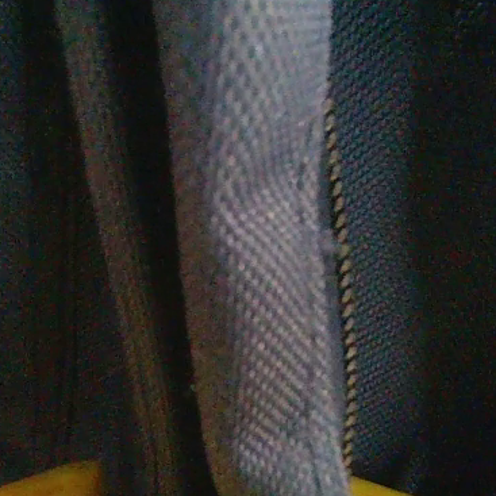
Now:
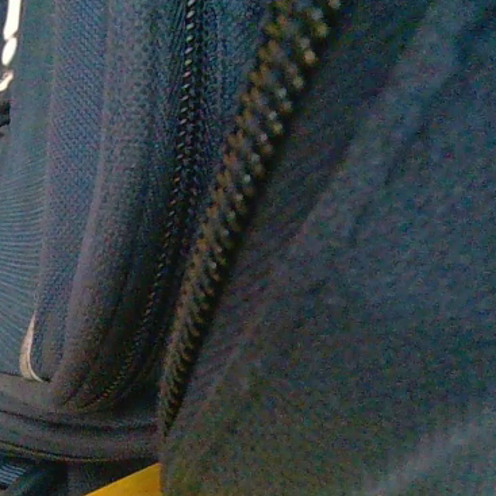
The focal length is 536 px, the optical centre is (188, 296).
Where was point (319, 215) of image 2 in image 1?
moved
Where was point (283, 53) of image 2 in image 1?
moved
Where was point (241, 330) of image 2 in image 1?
moved
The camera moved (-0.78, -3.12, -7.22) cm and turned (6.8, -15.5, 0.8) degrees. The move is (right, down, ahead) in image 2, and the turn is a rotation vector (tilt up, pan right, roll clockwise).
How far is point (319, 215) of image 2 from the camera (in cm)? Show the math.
Match in image 1: it moved, so can't triangulate
Depth by eye ≈ 5.2 cm
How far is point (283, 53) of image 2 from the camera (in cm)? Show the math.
Match in image 1: it moved, so can't triangulate
Depth by eye ≈ 5.1 cm
